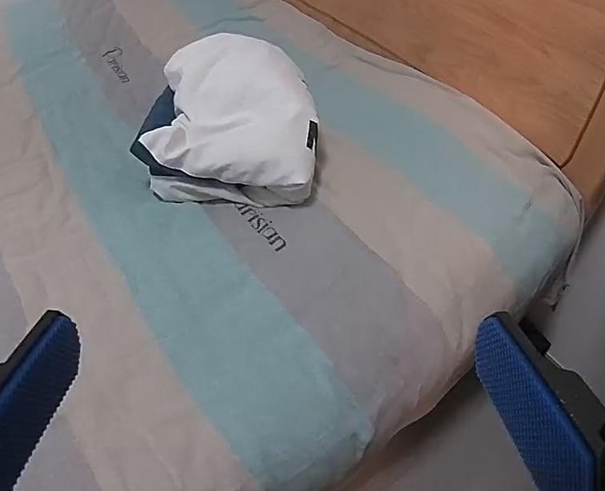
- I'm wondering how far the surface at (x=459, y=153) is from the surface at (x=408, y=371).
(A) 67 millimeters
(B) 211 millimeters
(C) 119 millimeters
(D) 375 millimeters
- (D)
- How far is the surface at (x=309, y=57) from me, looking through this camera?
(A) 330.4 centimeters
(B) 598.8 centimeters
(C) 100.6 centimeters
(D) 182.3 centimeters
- (C)
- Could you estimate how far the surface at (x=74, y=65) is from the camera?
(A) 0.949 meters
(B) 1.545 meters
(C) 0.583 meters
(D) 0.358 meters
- (A)
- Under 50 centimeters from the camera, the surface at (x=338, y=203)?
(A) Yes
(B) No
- (B)
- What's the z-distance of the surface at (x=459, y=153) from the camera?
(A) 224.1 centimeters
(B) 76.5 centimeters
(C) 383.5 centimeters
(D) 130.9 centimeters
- (B)
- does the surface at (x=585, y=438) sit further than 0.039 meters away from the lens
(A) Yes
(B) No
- (A)
